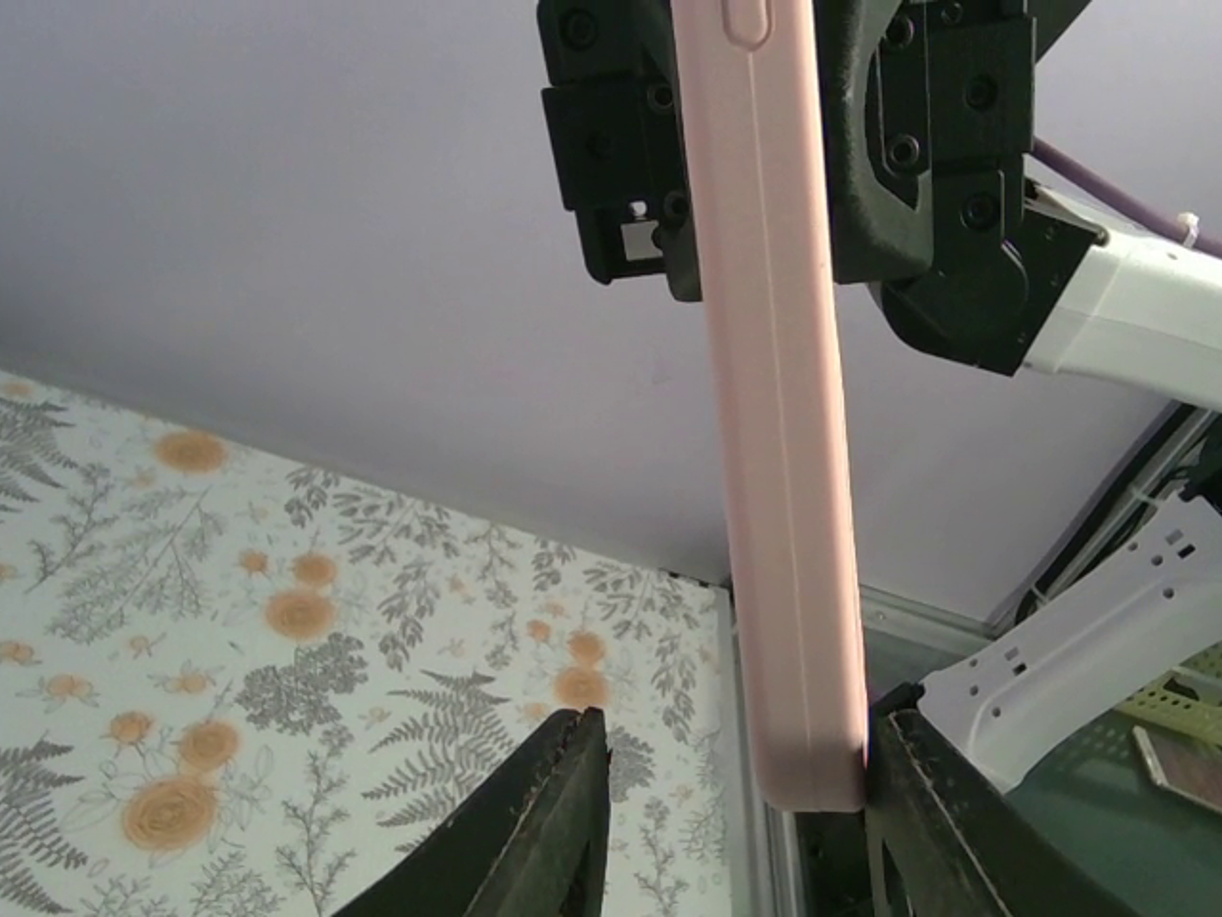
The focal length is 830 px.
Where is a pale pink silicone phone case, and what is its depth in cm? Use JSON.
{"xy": [745, 39], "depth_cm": 6.9}
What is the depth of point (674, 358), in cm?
68.8
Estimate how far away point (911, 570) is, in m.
0.832
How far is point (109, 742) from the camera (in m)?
0.433
